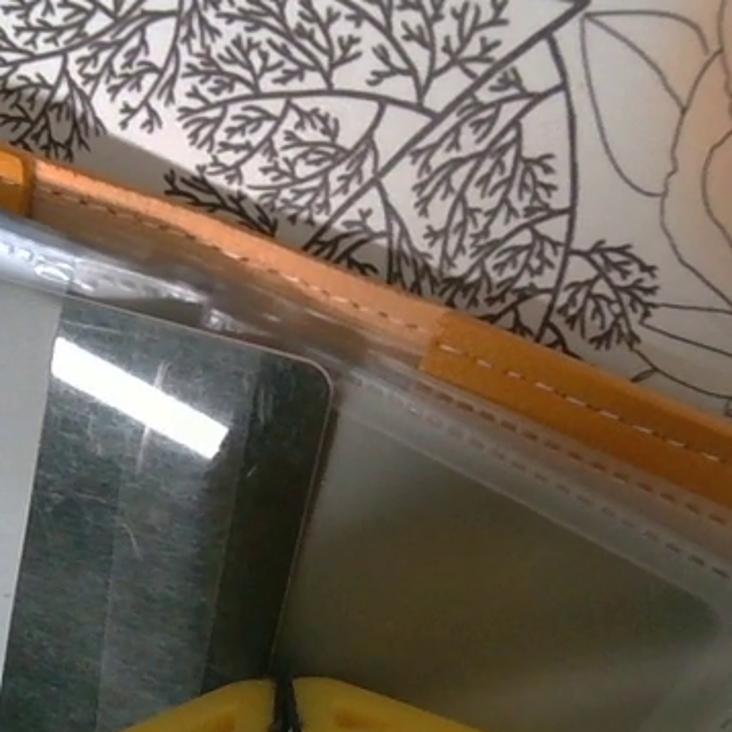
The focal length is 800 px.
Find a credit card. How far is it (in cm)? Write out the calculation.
Pixel: (160, 534)
Edge pixels: (25, 541), (285, 582)
Span in the image = sqrt((285 - 25)^2 + (582 - 541)^2) = 263 px
Real span: about 3.1 cm
Depth = focal length * real span / span in the image = 800 * 3.1 / 263 = 9.4 cm
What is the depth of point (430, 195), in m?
0.074
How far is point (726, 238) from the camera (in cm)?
6.7
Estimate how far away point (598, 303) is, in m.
0.073
